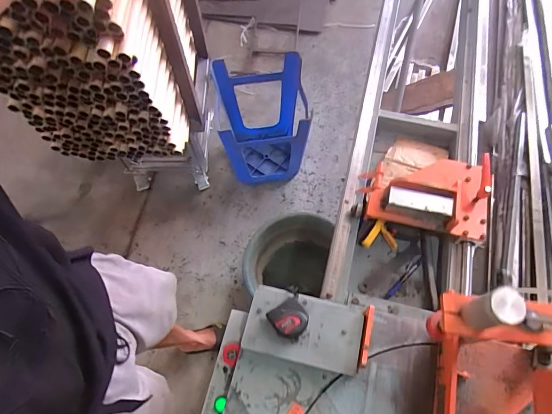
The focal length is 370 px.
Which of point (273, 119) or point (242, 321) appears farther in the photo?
point (273, 119)

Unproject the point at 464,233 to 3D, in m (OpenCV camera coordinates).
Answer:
(0.385, 0.054, 0.747)

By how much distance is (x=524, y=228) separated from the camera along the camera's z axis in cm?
140.9

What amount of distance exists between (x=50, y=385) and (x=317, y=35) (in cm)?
201.8

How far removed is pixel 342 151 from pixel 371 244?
3.001ft

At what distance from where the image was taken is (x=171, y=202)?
5.151ft

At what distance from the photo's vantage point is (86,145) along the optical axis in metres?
1.066

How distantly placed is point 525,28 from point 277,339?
6.640 ft

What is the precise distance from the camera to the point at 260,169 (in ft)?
5.360

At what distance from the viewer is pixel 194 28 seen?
128.8cm

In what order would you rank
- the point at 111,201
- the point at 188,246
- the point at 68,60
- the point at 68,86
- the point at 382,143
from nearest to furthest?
1. the point at 68,60
2. the point at 68,86
3. the point at 382,143
4. the point at 188,246
5. the point at 111,201

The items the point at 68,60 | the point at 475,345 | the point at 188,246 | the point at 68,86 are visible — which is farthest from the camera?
the point at 188,246

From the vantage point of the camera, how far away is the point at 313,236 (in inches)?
56.76

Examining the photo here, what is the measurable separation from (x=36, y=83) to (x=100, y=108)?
0.134m

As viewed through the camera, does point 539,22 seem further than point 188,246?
Yes

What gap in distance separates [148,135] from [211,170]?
555 mm

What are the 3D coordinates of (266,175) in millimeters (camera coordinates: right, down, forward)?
(-40, -135, 1605)

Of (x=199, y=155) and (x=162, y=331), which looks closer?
(x=162, y=331)

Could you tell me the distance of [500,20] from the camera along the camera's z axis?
6.671ft

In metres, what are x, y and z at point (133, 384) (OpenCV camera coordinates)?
(-0.241, 0.301, 0.631)

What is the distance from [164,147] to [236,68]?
0.954m

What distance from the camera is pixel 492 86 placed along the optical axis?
177.1 centimetres

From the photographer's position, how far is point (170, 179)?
5.284ft
